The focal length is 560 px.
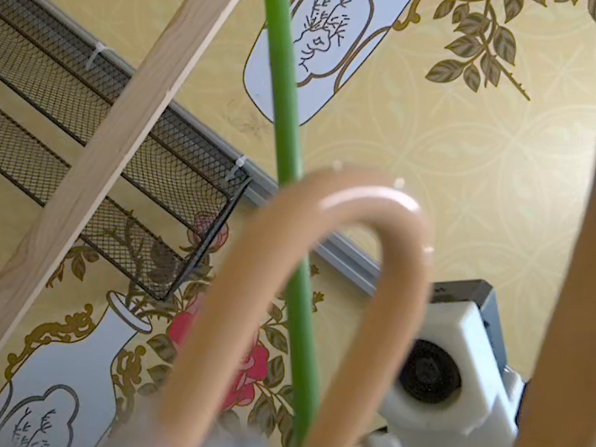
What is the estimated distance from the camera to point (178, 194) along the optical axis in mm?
631

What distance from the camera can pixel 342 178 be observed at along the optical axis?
79 millimetres

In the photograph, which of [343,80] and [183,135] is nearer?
[183,135]

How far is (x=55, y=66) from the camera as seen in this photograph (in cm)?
61.4

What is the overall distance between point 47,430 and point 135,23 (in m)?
0.466

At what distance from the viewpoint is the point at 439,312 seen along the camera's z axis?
0.555 feet

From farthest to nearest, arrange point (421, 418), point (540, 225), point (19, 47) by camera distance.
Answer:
point (540, 225) → point (19, 47) → point (421, 418)

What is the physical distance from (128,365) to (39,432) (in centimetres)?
12.8

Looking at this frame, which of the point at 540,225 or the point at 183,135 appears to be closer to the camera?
the point at 183,135

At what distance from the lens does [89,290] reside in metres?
0.654

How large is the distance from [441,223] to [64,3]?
51.1 centimetres

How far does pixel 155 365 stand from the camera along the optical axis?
25.92 inches

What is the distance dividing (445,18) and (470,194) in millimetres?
196

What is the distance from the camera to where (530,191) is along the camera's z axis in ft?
2.226

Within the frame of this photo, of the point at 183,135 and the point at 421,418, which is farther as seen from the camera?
the point at 183,135

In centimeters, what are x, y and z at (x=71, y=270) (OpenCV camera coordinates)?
(-27.2, 5.2, 65.3)

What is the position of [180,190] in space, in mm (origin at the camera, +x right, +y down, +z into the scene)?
(-136, -36, 629)

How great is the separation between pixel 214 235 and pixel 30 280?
32.3cm

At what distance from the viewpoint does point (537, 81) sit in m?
0.679

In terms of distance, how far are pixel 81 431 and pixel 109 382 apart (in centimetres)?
6.3

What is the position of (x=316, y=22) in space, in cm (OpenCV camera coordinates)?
(1.9, -22.5, 66.5)

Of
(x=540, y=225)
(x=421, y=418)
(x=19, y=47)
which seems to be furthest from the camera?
(x=540, y=225)

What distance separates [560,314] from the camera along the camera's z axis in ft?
0.314
